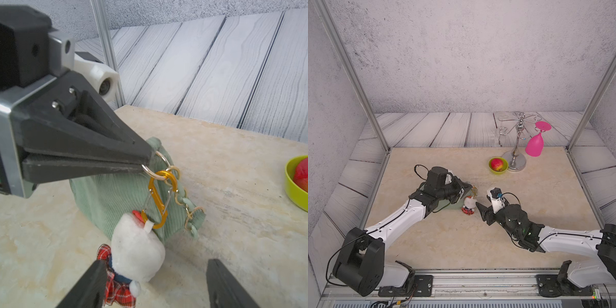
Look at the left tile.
Question: which one is more distant point (147,104) or the table near (259,240)
Return JSON.
Answer: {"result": "point (147,104)"}

Question: In this photo, does point (225,28) lie less than 30 inches from the point the shot was taken from? Return JSON.
Answer: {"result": true}

Question: Given 1.4 inches, is point (12,37) nearer the camera than that? Return JSON.
Answer: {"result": false}

Question: closest to cam between point (285,118) and point (31,39)? Return JSON.
Answer: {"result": "point (31,39)"}

